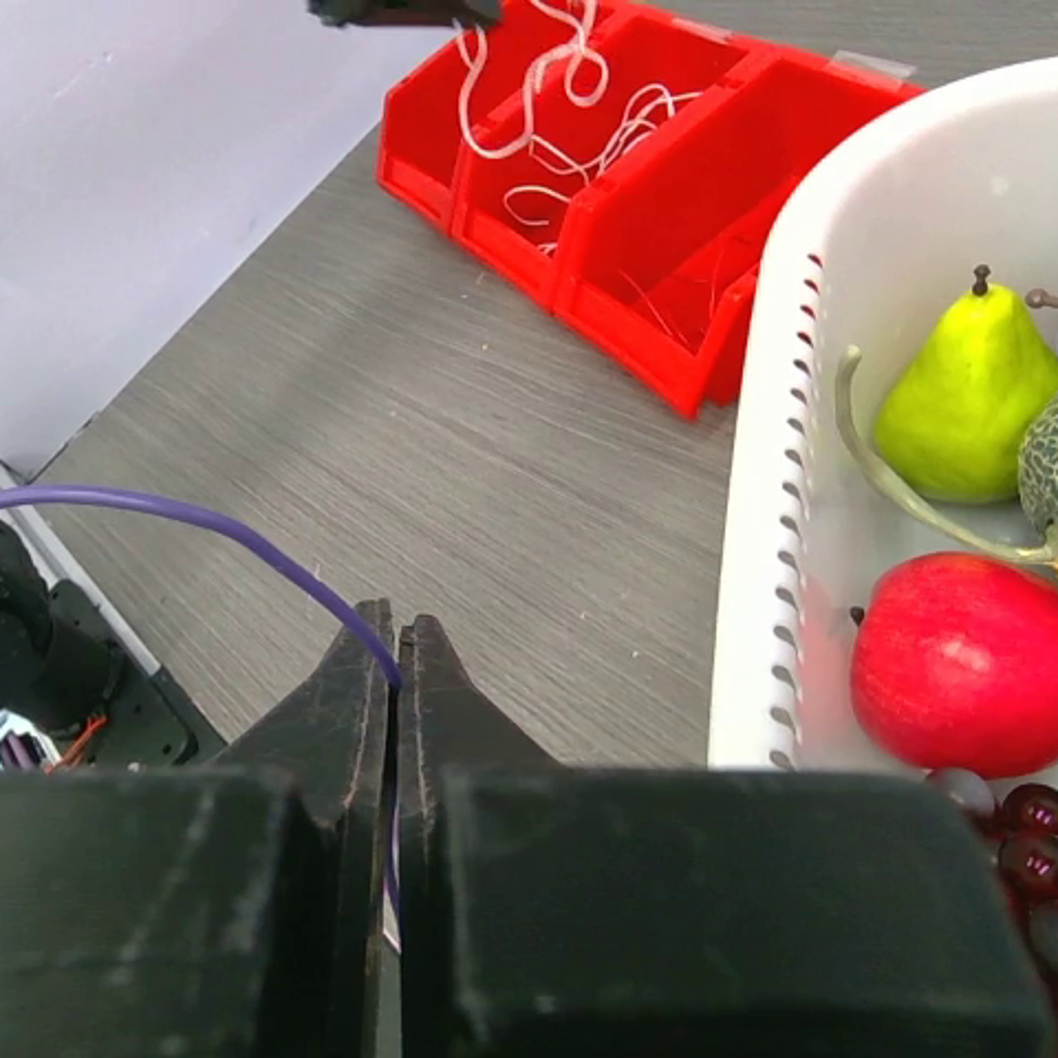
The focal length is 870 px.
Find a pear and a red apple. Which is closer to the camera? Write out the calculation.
Pear: pixel (959, 413), depth ≈ 32.2 cm
Red apple: pixel (973, 651), depth ≈ 26.9 cm
Comparison: 26.9 < 32.2
Answer: red apple
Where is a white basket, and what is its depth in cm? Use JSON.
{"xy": [988, 170], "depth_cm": 31.0}
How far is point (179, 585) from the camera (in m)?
0.564
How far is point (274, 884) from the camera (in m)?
0.039
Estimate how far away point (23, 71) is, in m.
0.635
